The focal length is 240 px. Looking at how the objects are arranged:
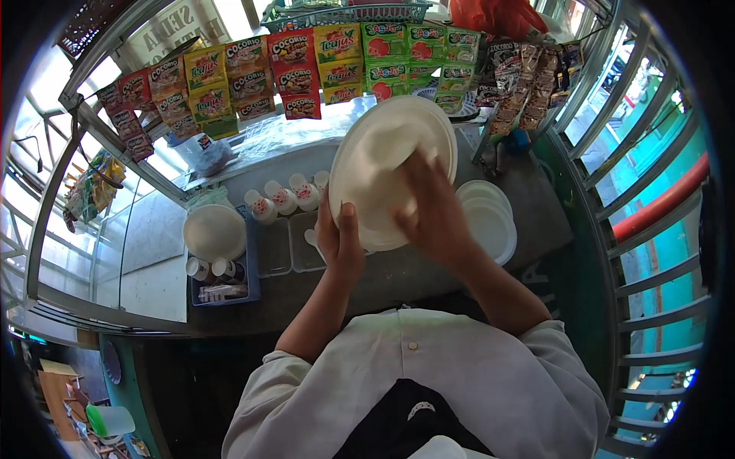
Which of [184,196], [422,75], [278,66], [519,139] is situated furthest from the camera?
[519,139]

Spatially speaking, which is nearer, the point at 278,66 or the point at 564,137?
the point at 278,66

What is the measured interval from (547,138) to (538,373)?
0.929 m

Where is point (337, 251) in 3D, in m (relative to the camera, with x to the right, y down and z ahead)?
(-0.023, 0.017, 0.271)

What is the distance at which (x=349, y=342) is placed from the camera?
0.930ft

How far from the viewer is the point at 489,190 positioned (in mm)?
631

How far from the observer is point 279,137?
1.883 feet

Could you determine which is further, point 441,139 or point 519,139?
point 519,139

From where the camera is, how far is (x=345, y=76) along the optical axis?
1.099ft

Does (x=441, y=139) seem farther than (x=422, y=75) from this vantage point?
No

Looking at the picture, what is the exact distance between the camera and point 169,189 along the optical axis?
49.3 centimetres

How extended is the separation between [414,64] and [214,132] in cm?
37.4

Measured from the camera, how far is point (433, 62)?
12.04 inches

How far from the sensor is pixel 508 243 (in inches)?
23.28

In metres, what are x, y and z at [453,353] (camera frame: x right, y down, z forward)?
(0.110, 0.135, 0.231)

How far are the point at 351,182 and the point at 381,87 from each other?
0.639 feet

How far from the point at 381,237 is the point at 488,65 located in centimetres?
42.0

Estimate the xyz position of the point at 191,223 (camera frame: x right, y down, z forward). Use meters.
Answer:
(-0.522, -0.039, 0.604)

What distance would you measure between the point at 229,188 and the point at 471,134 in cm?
91.1

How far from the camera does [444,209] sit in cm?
26.9

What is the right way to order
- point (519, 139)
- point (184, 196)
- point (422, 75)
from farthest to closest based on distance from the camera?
1. point (519, 139)
2. point (184, 196)
3. point (422, 75)

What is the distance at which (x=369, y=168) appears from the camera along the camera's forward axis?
276mm

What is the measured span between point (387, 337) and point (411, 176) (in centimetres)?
20.3
